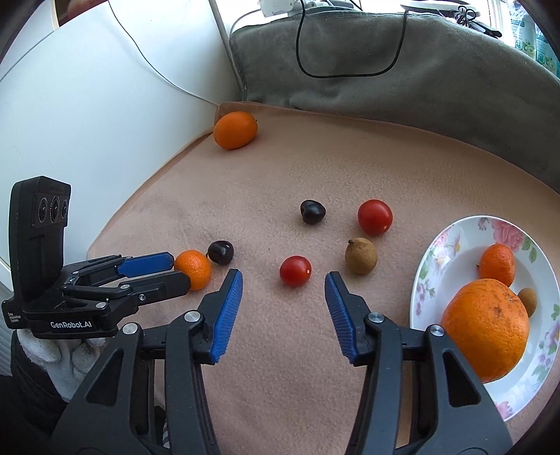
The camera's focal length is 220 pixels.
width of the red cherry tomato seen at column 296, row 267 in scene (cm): 2.6
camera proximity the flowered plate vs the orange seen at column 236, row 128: flowered plate
